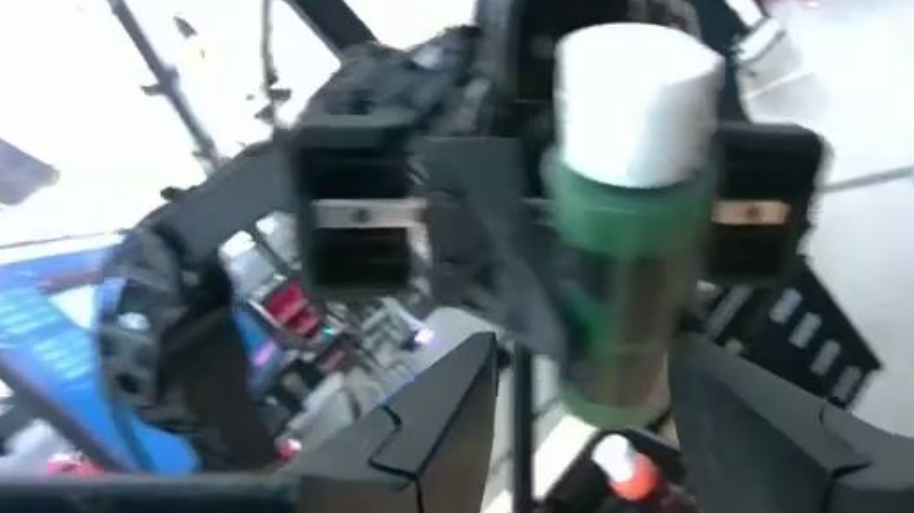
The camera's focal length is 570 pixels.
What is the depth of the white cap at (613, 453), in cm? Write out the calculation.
True size ≈ 3.3 cm
Opposite edges: (602, 441), (633, 475)
Apparent size = √((633 − 602)² + (475 − 441)²) = 46 px
Depth = focal length × true size / apparent size = 570 × 3.3 / 46 = 40.9 cm
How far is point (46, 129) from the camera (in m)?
2.888
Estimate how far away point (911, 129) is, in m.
2.392
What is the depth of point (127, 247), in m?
0.348
